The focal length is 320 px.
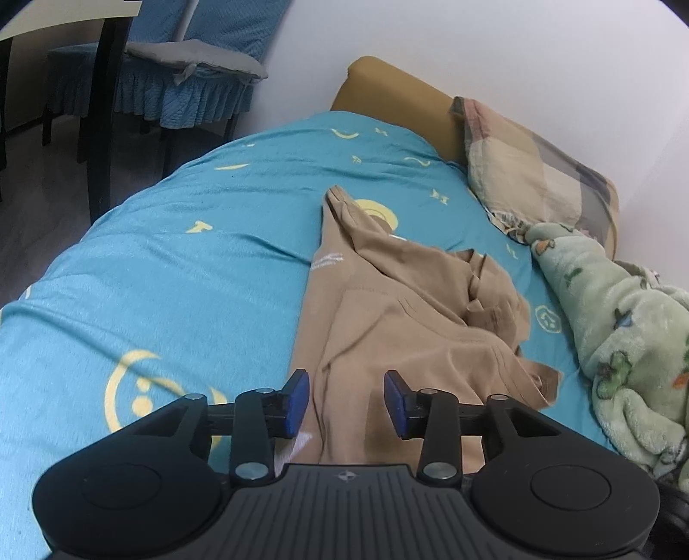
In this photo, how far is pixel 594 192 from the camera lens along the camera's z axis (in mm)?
749

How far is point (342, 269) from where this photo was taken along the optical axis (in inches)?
10.32

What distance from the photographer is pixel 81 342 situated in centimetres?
14.6

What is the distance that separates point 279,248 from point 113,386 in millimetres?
177

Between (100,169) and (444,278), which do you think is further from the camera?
(100,169)

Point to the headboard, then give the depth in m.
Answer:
(388,91), 0.778 m

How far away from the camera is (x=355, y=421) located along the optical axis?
0.164m

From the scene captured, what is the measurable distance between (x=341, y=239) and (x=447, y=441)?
0.239 metres

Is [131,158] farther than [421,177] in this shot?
Yes

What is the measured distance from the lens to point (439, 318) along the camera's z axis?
0.249 metres

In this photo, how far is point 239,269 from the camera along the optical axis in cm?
24.3

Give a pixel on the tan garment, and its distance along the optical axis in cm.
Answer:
[401, 328], 22.1 cm

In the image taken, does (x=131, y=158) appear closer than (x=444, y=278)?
No

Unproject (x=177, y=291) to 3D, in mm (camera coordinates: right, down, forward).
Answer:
(-122, -5, 205)

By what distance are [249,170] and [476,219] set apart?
1.476 ft

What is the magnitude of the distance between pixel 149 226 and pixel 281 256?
0.125 meters

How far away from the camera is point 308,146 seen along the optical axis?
46.1 cm

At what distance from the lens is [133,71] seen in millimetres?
551

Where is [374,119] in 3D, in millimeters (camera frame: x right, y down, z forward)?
(71, -493, 787)
